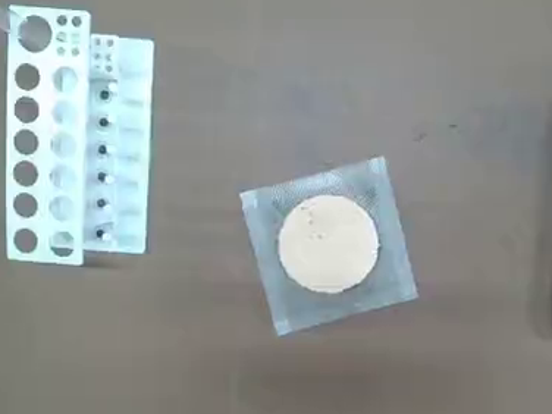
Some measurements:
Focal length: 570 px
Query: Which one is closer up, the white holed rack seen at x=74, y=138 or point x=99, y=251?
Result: The white holed rack seen at x=74, y=138.
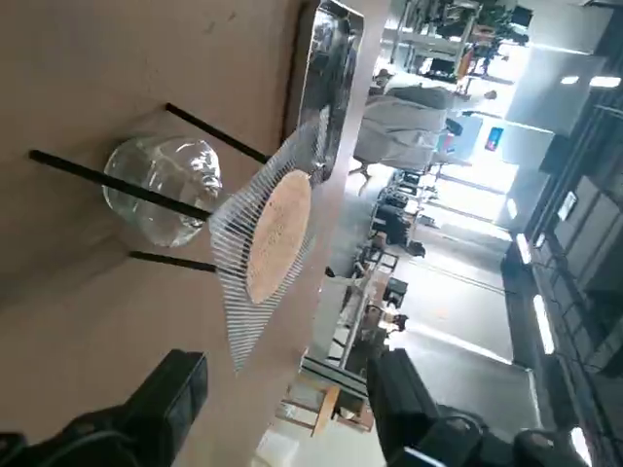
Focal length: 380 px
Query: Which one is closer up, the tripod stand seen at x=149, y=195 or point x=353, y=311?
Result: The tripod stand seen at x=149, y=195.
